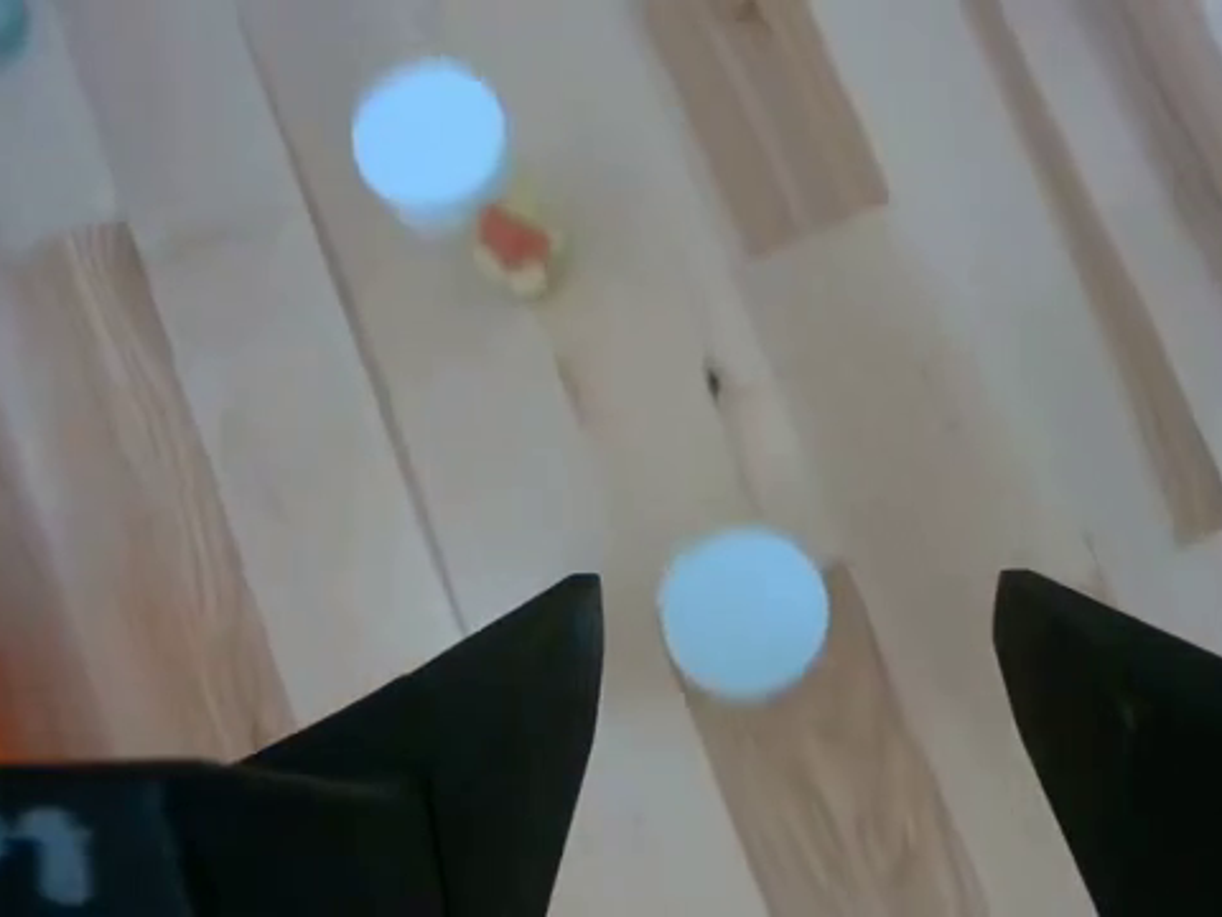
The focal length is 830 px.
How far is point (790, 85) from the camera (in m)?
0.202
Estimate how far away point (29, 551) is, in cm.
19.8
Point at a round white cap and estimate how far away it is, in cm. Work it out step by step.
Location: (739, 594)
Edge pixels: (730, 530), (759, 698)
Apparent size = sqrt((759 - 730)**2 + (698 - 530)**2) = 170 px
True size ~ 2.6 cm
Depth = focal length * true size / apparent size = 830 * 2.6 / 170 = 12.7 cm
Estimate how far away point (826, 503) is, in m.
0.192
